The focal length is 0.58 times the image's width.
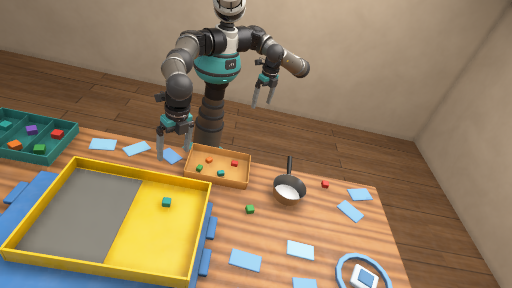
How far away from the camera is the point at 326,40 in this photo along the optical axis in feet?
9.034

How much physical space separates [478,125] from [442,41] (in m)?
0.800

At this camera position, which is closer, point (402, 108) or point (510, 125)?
point (510, 125)

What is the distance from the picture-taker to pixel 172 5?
2.635 m

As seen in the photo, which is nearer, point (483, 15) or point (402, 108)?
point (483, 15)

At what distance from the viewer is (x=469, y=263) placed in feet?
7.194

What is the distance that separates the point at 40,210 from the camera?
93.5 centimetres

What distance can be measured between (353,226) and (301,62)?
0.709 meters

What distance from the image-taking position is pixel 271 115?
314.4 cm

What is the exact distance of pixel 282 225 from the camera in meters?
1.145

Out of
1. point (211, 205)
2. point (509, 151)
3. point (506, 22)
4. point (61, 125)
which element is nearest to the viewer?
point (211, 205)

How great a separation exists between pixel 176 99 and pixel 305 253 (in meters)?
0.683

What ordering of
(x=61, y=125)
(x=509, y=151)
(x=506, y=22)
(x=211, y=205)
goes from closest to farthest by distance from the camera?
(x=211, y=205), (x=61, y=125), (x=509, y=151), (x=506, y=22)

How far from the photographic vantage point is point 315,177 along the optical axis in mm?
1400

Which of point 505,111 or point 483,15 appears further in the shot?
point 483,15

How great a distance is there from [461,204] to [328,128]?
1.340 m

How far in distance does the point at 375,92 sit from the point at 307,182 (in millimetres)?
2059

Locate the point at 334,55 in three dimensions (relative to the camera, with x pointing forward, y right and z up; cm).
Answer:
(283.5, 73.1, 82.4)

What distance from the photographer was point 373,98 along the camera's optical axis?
10.129 feet

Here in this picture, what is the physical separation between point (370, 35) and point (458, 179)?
147.8 cm

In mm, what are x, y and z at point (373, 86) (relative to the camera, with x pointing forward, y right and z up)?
(3007, 1161, 568)

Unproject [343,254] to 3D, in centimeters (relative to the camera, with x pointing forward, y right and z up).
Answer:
(110.5, 31.8, -40.1)

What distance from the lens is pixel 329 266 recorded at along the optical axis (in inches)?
41.47
